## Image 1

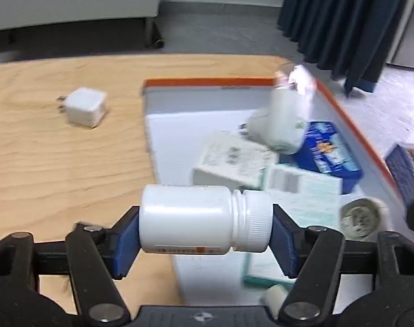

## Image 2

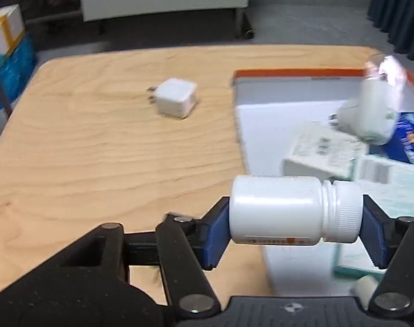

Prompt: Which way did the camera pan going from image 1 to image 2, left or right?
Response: left

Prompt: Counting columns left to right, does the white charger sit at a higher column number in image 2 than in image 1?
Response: yes

